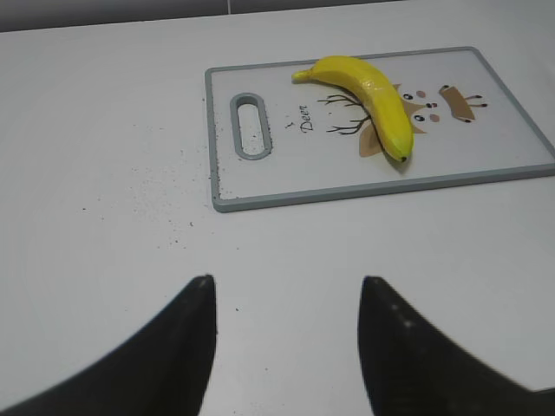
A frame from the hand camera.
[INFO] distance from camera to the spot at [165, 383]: 2.9 inches
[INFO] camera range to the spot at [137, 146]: 18.8 inches
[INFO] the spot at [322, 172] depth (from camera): 17.2 inches
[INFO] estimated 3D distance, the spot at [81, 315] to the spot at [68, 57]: 15.5 inches
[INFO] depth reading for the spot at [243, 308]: 14.0 inches
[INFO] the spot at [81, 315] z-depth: 14.1 inches
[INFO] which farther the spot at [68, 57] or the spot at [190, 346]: the spot at [68, 57]
